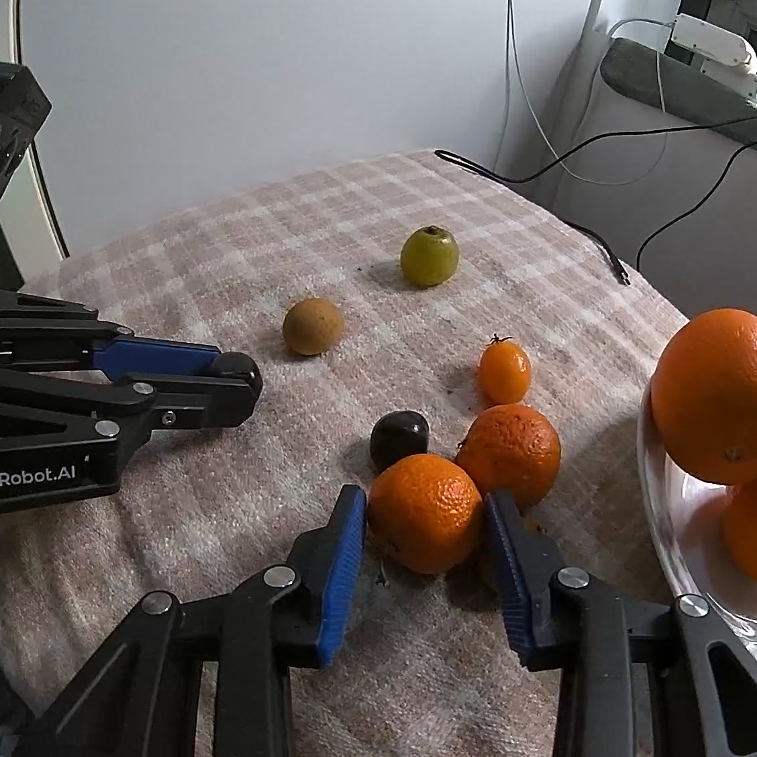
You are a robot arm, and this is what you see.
the brown round fruit seen at (313, 327) aperture needed - 2.9 cm
proximity winner the dark plum-like fruit seen at (398, 439) vs the small orange tomato-like fruit seen at (504, 372) - the dark plum-like fruit
Euclidean distance the small orange tomato-like fruit seen at (504, 372) to the dark plum-like fruit seen at (398, 439) - 5.9 cm
